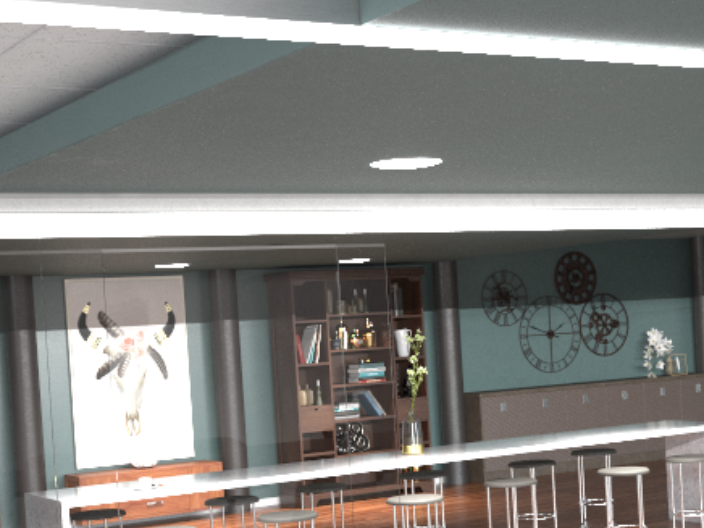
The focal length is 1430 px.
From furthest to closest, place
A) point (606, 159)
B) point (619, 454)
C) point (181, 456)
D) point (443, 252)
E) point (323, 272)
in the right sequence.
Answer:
point (619, 454)
point (443, 252)
point (323, 272)
point (181, 456)
point (606, 159)

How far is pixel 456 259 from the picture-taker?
41.1ft

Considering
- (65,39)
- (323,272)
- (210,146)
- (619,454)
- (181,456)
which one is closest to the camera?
(65,39)

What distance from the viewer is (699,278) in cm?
1467

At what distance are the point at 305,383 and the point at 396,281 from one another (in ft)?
23.0

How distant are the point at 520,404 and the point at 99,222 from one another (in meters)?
8.15

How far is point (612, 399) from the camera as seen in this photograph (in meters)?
13.7

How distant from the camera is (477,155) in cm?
491

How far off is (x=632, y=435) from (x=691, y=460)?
43 cm

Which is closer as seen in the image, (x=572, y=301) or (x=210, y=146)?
(x=210, y=146)

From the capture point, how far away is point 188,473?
5.70m

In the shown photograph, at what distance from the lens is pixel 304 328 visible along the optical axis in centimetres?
600

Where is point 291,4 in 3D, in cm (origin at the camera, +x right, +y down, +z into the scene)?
(-11, -47, 266)

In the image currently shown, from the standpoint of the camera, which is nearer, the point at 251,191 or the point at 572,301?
the point at 251,191

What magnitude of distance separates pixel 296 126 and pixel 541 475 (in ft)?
31.9

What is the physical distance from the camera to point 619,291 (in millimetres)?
14378

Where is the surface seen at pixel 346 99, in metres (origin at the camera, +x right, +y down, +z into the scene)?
(-0.01, -0.40, 3.58)

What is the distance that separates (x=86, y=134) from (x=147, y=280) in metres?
1.68

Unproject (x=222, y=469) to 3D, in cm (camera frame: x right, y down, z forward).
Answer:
(-52, 83, 577)

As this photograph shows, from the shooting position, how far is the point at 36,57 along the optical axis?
3.69m

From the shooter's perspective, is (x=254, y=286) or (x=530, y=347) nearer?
(x=254, y=286)

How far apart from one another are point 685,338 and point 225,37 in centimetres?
1220

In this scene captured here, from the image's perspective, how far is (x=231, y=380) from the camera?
5824 mm
